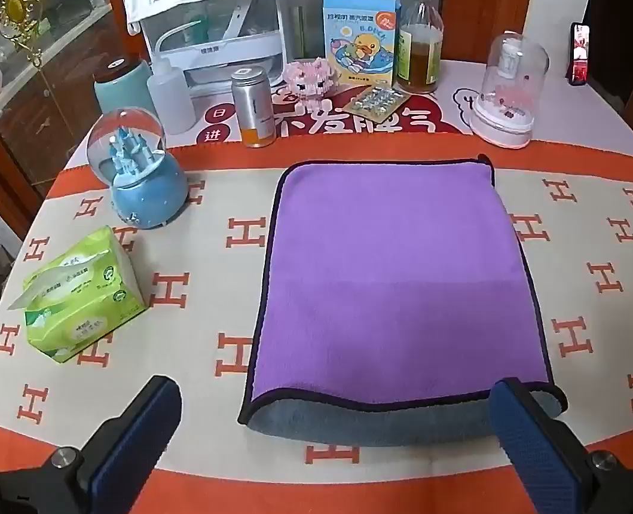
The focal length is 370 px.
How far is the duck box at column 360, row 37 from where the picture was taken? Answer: Close to 53.9 cm.
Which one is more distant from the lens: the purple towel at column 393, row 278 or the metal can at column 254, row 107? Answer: The metal can is more distant.
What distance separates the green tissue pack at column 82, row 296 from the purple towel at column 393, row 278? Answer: They're about 31.9 cm apart.
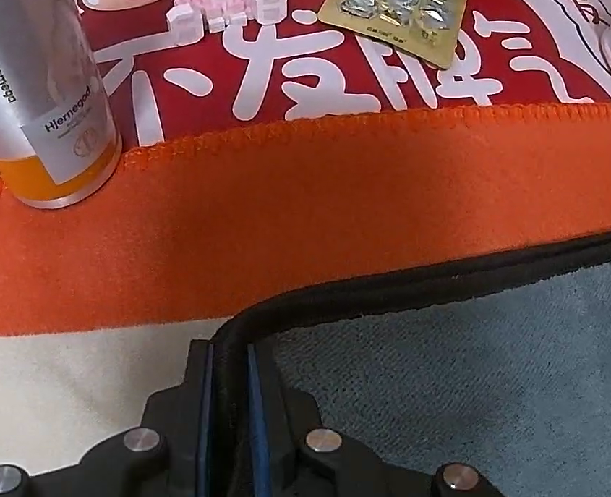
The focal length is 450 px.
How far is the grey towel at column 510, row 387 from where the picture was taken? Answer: Close to 13.7 cm.
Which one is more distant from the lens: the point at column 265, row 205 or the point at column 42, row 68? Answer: The point at column 265, row 205 is more distant.
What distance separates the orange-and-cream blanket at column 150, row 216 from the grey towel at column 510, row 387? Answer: They're about 14.2 cm apart.
